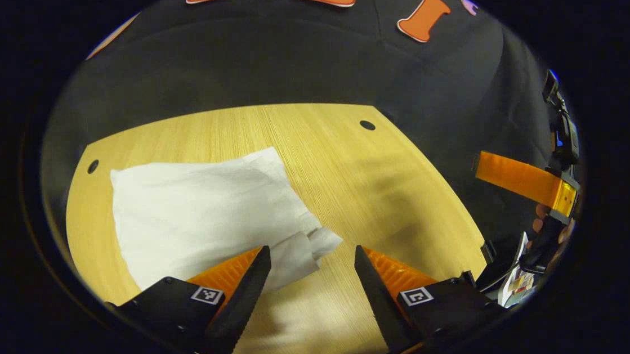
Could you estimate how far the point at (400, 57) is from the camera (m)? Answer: approx. 0.318 m
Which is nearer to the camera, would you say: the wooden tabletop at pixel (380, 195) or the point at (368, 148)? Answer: the wooden tabletop at pixel (380, 195)
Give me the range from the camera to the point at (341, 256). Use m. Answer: approx. 0.272 m
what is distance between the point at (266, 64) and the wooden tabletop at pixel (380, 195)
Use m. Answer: approx. 0.420 m
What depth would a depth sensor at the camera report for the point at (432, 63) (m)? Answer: approx. 0.318 m
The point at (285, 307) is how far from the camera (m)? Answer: approx. 0.205 m
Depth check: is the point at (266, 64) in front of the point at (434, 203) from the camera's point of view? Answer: yes
